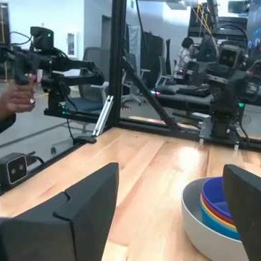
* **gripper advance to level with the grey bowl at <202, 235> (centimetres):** 14.0
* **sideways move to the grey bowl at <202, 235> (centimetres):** right by 5.3
